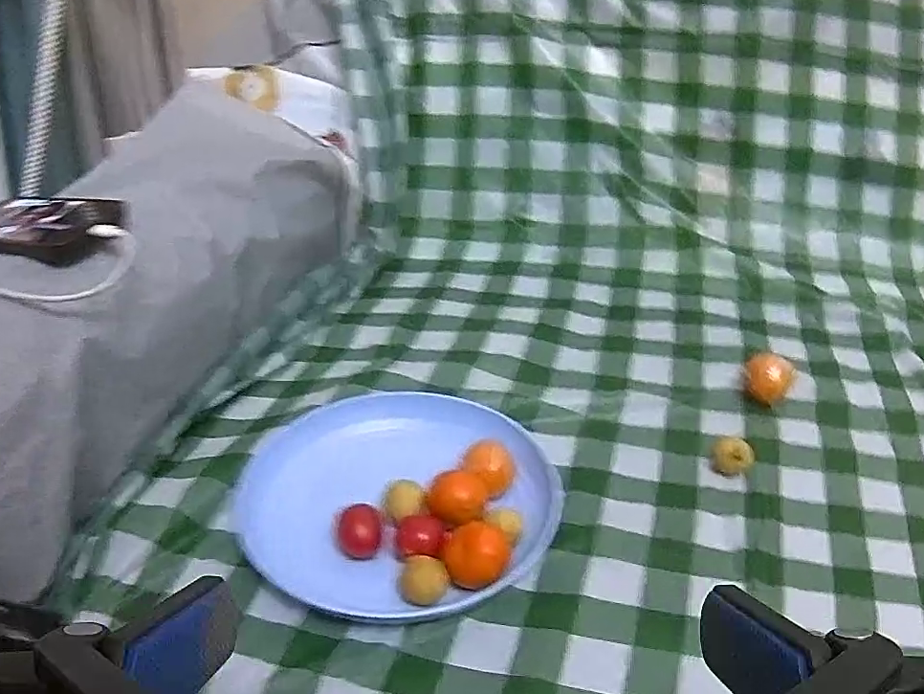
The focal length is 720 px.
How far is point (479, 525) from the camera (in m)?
0.40
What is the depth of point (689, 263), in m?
0.67
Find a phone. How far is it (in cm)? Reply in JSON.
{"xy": [47, 228], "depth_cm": 42.8}
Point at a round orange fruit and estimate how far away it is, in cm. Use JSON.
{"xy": [488, 457], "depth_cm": 44.7}
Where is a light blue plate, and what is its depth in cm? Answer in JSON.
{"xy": [340, 457], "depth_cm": 47.9}
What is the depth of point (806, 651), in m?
0.09
